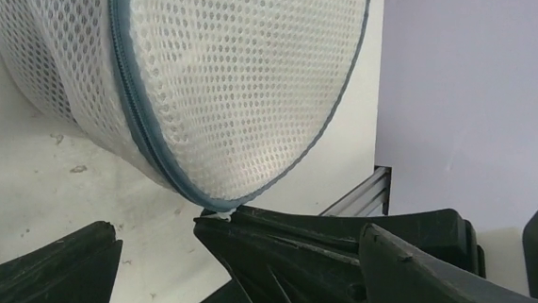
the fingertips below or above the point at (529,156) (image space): Below.
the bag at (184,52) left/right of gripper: Left.
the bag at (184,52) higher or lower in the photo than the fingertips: Higher.
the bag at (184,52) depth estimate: 142mm.
